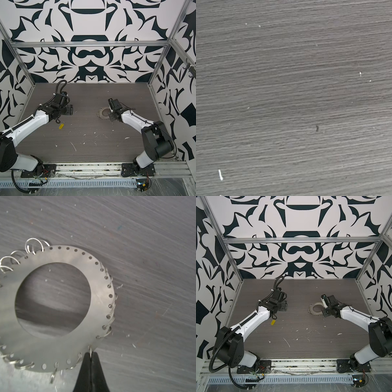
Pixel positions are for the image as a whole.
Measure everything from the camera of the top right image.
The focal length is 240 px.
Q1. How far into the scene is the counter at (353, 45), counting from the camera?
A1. 24.7 cm

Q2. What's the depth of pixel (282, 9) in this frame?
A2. 27.9 cm

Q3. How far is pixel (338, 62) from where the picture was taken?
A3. 24.9 cm

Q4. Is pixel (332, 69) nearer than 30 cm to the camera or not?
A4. yes

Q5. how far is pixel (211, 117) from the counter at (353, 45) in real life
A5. 15.9 cm

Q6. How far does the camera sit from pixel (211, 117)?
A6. 28.1 cm

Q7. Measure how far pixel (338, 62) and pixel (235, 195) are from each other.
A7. 15.4 cm

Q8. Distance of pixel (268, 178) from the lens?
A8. 25.2 cm

